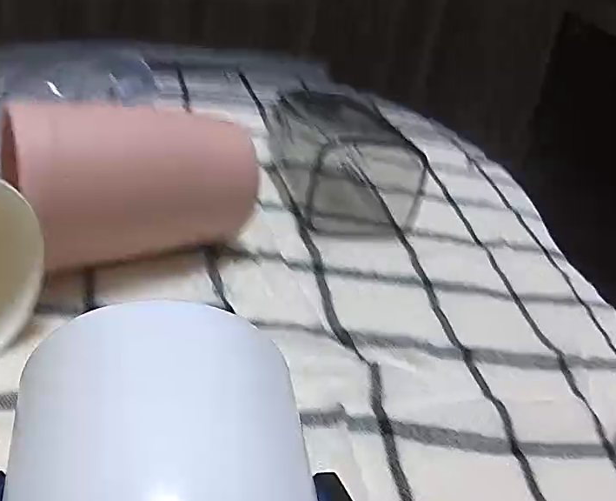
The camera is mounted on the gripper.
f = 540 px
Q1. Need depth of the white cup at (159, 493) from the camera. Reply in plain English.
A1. I'd estimate 7.4 cm.

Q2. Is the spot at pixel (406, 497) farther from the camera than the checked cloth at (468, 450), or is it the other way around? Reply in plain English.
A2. Farther: the checked cloth at (468, 450)

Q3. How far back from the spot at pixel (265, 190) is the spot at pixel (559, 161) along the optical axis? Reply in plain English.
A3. 56.5 cm behind.

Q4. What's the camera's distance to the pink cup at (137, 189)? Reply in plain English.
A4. It's about 19.8 cm away.

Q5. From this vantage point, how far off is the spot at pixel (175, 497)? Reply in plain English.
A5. It's about 7.4 cm away.

